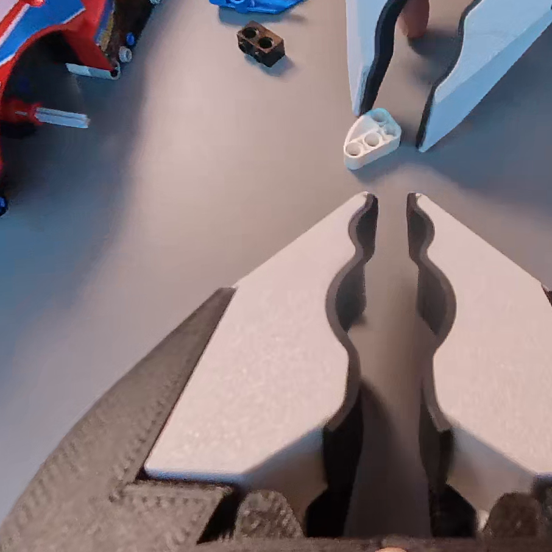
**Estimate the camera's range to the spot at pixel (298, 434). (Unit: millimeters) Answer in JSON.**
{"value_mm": 71}

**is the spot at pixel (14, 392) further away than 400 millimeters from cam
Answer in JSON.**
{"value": false}

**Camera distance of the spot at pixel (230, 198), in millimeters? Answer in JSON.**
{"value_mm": 180}

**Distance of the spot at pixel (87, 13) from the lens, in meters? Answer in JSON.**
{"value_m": 0.183}

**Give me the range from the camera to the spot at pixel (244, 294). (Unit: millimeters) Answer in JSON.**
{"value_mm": 99}

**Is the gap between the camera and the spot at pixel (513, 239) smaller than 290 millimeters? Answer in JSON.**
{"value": true}

